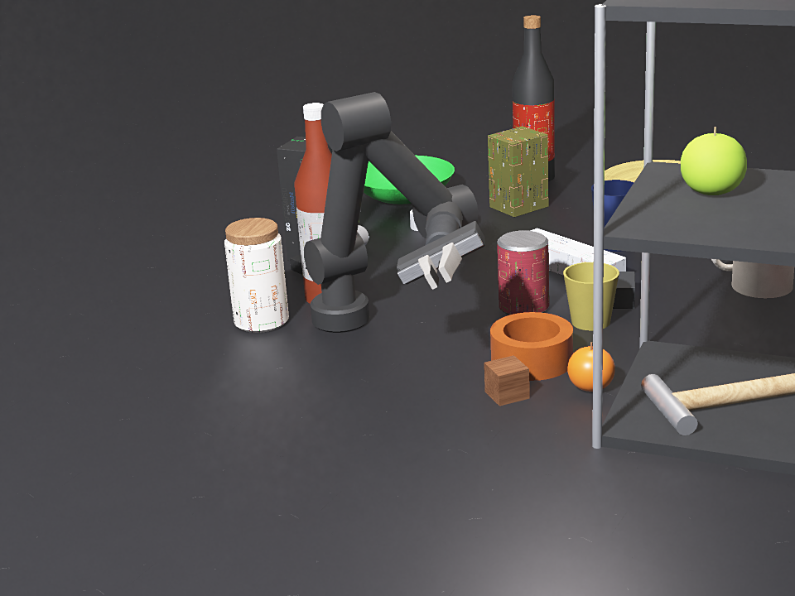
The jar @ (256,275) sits 6.1 feet from the camera.
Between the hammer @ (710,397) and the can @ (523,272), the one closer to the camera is the hammer.
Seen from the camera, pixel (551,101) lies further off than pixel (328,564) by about 3.3 feet.
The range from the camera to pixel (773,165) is 8.0 feet.
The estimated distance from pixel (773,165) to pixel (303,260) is 3.2 feet.
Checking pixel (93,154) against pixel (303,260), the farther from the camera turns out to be pixel (93,154).
